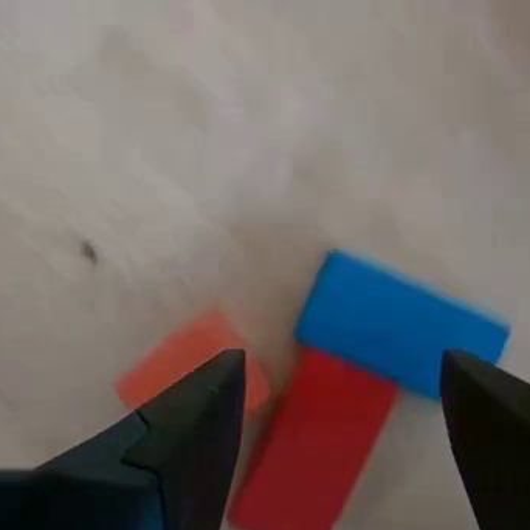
Operator: Were the red block at <316, 442> and the blue block at <400, 324> swapped, would the camera then see the blue block at <400, 324> to the left or right of the red block at <316, 442>?
Robot: left
Operator: Suppose the image is rotated 180 degrees. Which of the red block at <316, 442> or the blue block at <400, 324> would end up nearer the top edge?
Robot: the red block
Operator: Trimming one side off the image so that the blue block at <400, 324> is cut out, which side goes, the right or left?
Robot: right
